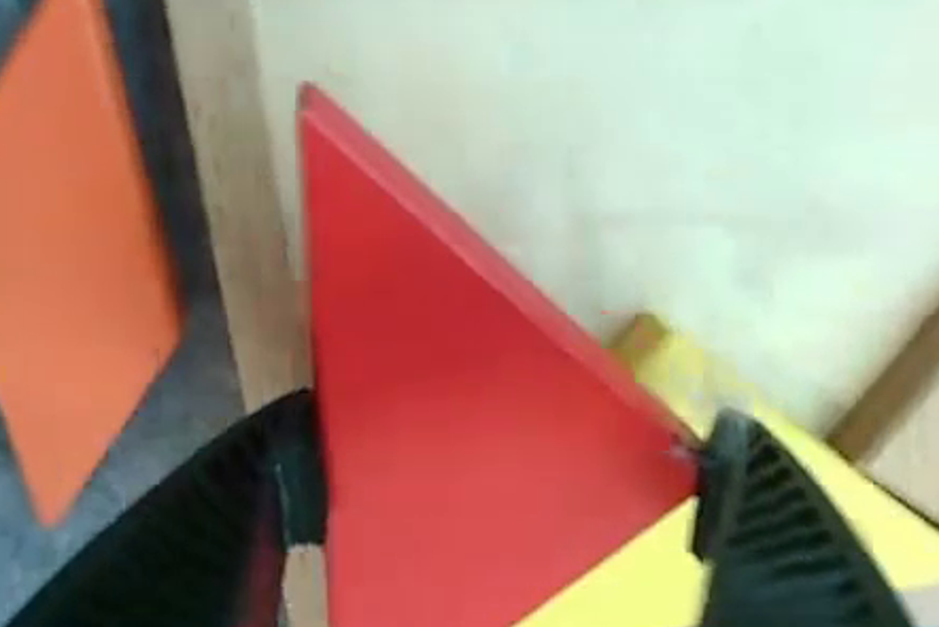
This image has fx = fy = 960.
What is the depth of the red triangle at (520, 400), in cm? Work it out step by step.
Actual span ≈ 3.8 cm
Edges: (322, 413), (644, 392)
Apparent span = √((644 - 322)² + (413 - 392)²) = 323 px
Distance = focal length · actual span / apparent span = 960 · 3.8 / 323 = 11.3 cm
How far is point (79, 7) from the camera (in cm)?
11.1
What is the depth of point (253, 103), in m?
0.119
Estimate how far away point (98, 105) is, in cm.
11.3
